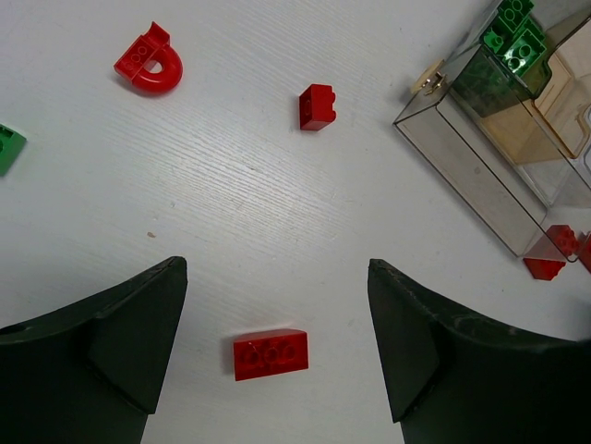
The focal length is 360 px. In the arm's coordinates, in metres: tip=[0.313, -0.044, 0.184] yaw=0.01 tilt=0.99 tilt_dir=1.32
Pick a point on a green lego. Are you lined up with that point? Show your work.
Green lego: at (17, 142)
Going straight down, the gripper lands at: (212, 256)
Gap right in the image ≈ -0.141 m
Gap up in the image ≈ 0.082 m
Image right, in the arm's axes = (cos(yaw), sin(yaw)) = (cos(0.01), sin(0.01)) = (1.000, 0.010)
Image up, in the arm's axes = (-sin(yaw), cos(yaw)) = (-0.010, 1.000)
Move = gap right × image right + gap up × image up = -0.141 × (1.000, 0.010) + 0.082 × (-0.010, 1.000) = (-0.142, 0.081) m
New position = tip + move = (0.313, -0.044) + (-0.142, 0.081) = (0.171, 0.037) m
Length of the move = √((-0.142)² + 0.081²) = 0.163 m
Lined up (within 0.02 m)? 0.163 ≥ 0.02, so no
